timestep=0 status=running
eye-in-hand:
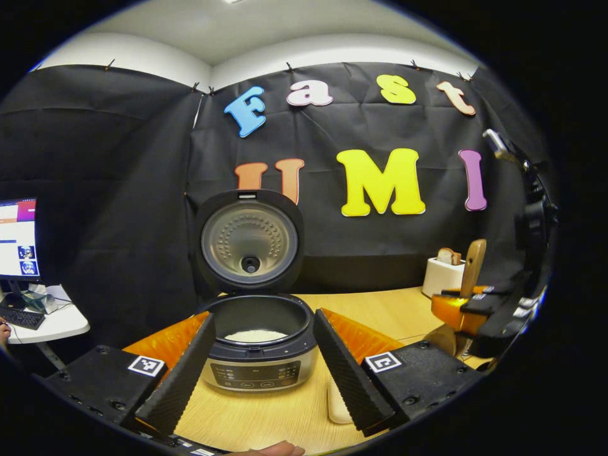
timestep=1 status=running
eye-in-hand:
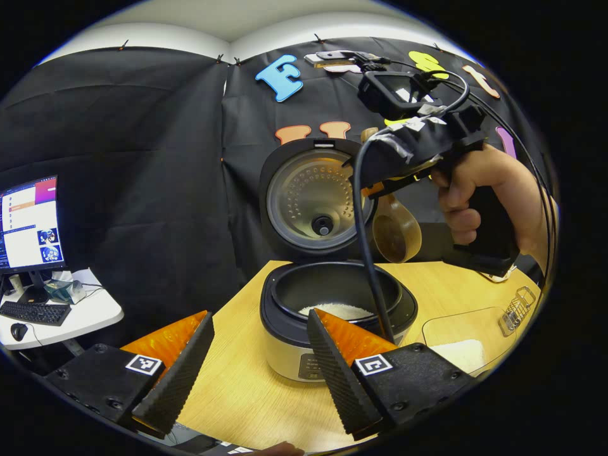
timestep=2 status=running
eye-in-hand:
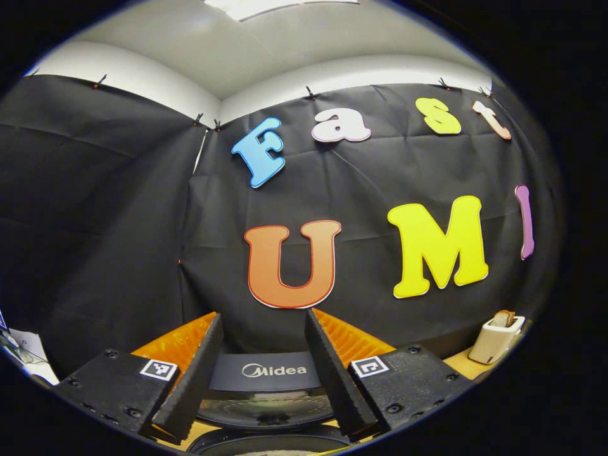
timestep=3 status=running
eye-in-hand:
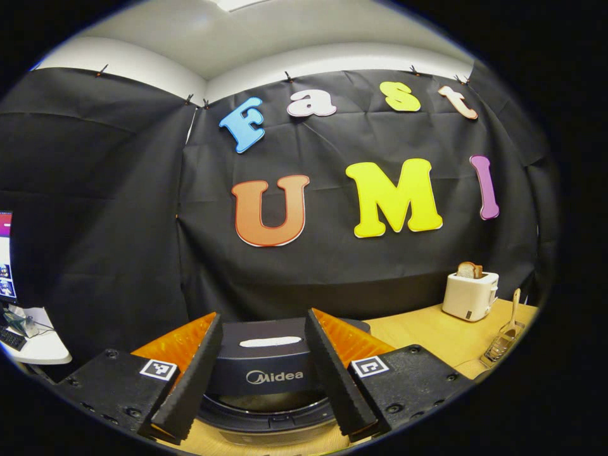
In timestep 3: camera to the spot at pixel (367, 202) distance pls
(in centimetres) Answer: The spot at pixel (367, 202) lies at roughly 63.4 centimeters from the camera.
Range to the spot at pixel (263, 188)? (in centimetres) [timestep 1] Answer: The photo places the spot at pixel (263, 188) at a depth of 31.1 centimeters.
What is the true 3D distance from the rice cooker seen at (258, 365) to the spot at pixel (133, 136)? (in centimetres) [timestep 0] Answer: Measured in 3D, the distance from the rice cooker seen at (258, 365) to the spot at pixel (133, 136) is 103.7 centimeters.
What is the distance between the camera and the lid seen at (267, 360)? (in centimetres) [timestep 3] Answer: The estimated depth of the lid seen at (267, 360) from the camera is 9.9 centimeters.
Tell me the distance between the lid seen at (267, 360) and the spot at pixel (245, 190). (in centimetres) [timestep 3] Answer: Between the lid seen at (267, 360) and the spot at pixel (245, 190), the distance is 69.5 centimeters.
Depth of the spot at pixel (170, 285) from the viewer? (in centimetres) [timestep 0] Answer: The distance between the lens and the spot at pixel (170, 285) is 76.5 centimeters.
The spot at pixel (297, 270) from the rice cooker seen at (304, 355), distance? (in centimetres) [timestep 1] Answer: Between the spot at pixel (297, 270) and the rice cooker seen at (304, 355), the distance is 17.0 centimeters.
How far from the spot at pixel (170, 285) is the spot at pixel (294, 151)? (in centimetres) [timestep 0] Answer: The spot at pixel (170, 285) lies at a distance from the spot at pixel (294, 151) of about 89.9 centimeters.
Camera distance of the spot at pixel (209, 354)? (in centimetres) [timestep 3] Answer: The spot at pixel (209, 354) has a depth from the camera of 8.5 centimeters.
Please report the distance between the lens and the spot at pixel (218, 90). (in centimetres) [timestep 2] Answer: The depth of the spot at pixel (218, 90) is 114.9 centimeters.
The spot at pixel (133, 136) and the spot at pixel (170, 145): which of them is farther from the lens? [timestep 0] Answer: For the spot at pixel (133, 136) versus the spot at pixel (170, 145), the deeper object is the spot at pixel (170, 145).
